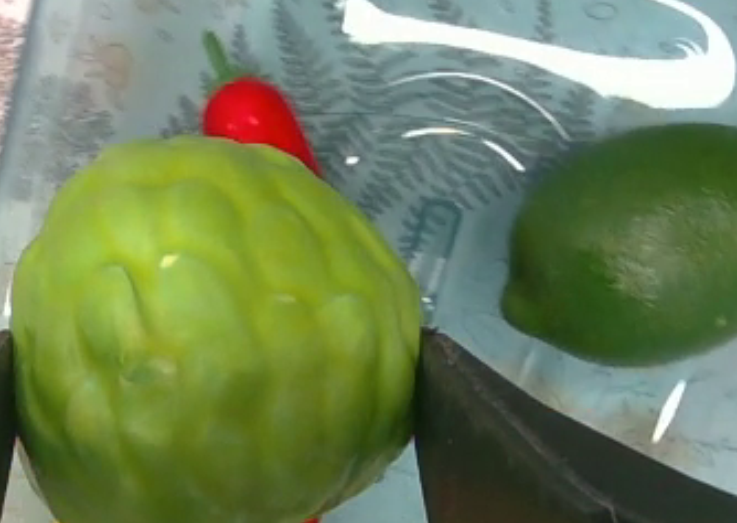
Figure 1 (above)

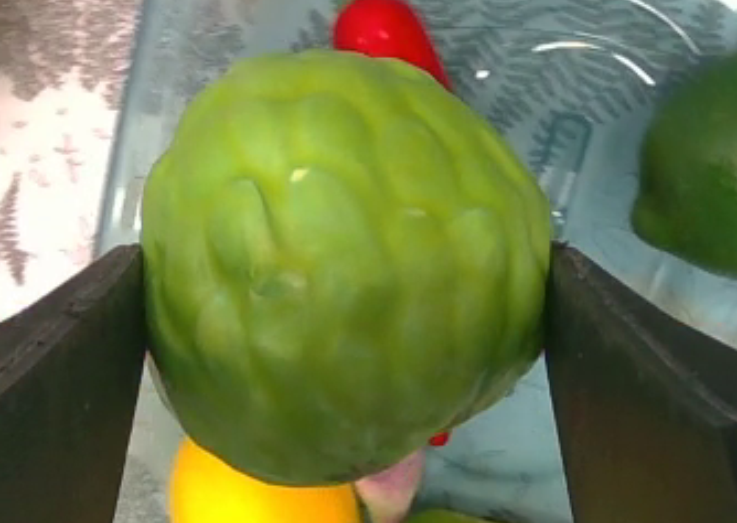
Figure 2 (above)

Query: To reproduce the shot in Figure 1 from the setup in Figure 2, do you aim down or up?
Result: Up.
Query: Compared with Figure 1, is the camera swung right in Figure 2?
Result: No.
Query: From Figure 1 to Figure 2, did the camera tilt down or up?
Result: Down.
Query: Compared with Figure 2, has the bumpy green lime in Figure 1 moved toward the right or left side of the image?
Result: Left.
